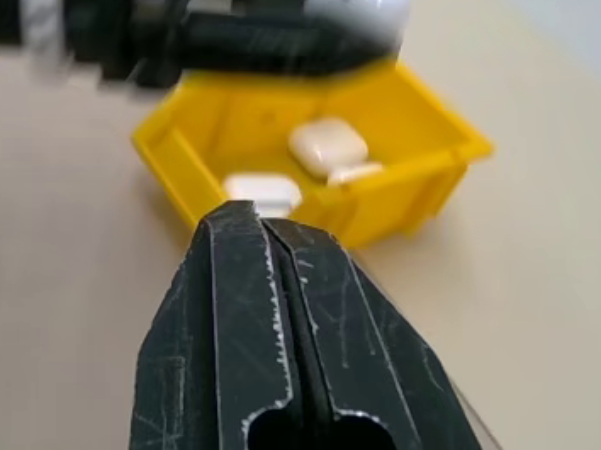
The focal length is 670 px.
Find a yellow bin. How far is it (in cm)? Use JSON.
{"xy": [216, 128], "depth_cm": 40.2}
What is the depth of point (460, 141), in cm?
39.9
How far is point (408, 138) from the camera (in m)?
0.42
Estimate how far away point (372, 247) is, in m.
0.42
